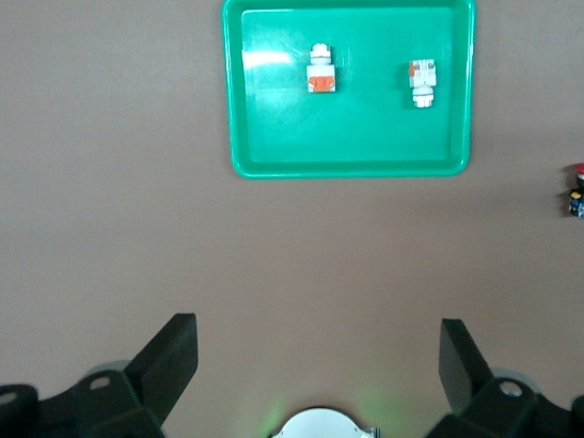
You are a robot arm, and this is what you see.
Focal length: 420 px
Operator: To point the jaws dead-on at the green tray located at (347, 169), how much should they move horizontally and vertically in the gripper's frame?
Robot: Right by 1.3 centimetres, up by 4.8 centimetres.
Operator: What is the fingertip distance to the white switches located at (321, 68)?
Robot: 44.3 centimetres.
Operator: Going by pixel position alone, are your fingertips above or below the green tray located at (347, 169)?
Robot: Below.
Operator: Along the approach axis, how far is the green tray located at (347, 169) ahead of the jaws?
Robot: 44.1 centimetres.
